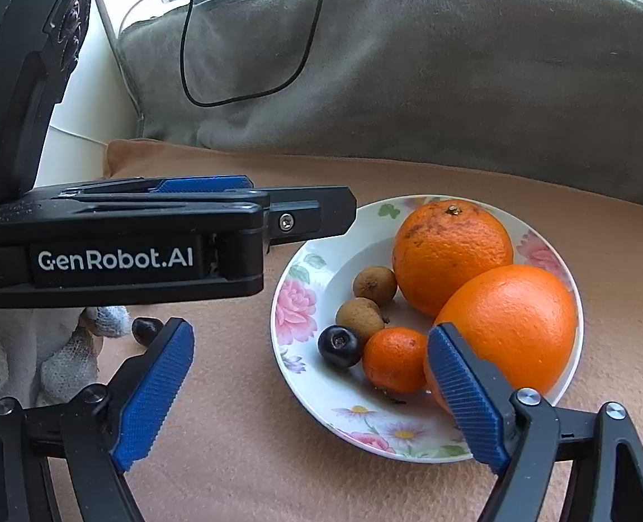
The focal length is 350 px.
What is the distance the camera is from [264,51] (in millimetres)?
271

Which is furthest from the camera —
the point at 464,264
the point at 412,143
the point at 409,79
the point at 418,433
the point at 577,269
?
the point at 412,143

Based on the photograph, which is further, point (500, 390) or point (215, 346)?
point (215, 346)

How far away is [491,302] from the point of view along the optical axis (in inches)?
4.75

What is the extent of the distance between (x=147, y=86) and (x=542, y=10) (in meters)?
0.468

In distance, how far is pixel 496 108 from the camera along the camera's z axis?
0.724ft

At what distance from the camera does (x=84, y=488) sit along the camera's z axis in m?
0.042

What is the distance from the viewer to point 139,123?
16.85 inches

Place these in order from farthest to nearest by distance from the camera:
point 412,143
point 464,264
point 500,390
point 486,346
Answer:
point 412,143
point 464,264
point 486,346
point 500,390

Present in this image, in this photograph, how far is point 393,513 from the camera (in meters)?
0.128

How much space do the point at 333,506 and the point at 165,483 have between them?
0.092 metres

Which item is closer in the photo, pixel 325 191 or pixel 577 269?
pixel 325 191

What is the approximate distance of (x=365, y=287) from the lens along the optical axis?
0.204m

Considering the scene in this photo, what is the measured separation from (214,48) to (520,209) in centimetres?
31.9

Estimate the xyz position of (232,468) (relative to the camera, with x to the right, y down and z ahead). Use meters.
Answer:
(-0.045, 0.111, 0.155)

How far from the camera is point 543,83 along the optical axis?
187 mm

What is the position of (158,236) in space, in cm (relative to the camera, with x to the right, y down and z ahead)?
(-3.1, -0.4, 6.0)

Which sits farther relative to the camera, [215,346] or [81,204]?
[215,346]

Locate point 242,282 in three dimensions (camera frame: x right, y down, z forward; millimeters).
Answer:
(-16, 4, 68)

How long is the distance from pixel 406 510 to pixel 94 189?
0.182 metres

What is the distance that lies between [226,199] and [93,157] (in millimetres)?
483

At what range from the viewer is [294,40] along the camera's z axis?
0.256 m

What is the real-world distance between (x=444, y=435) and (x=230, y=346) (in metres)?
0.142
